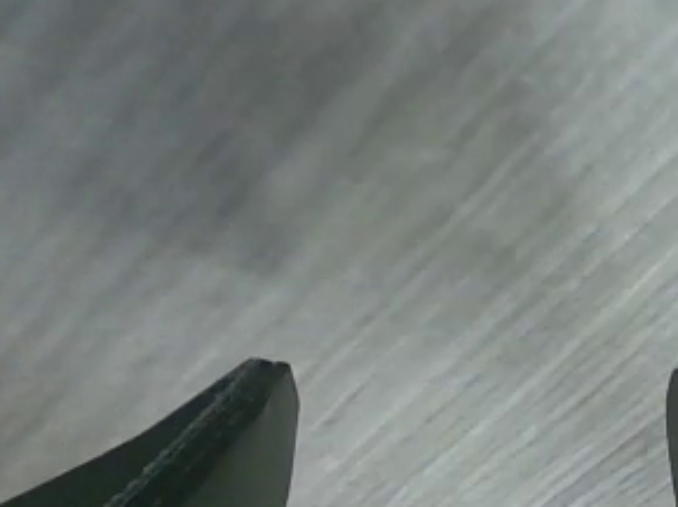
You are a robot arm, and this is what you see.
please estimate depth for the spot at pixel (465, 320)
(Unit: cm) 17.7 cm
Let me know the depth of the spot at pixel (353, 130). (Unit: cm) 15.2 cm
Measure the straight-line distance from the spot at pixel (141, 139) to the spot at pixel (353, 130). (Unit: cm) 3.3 cm
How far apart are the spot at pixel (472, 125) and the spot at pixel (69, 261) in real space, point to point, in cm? 7.2 cm
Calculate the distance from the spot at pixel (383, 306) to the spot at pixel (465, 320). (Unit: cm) 1.6 cm
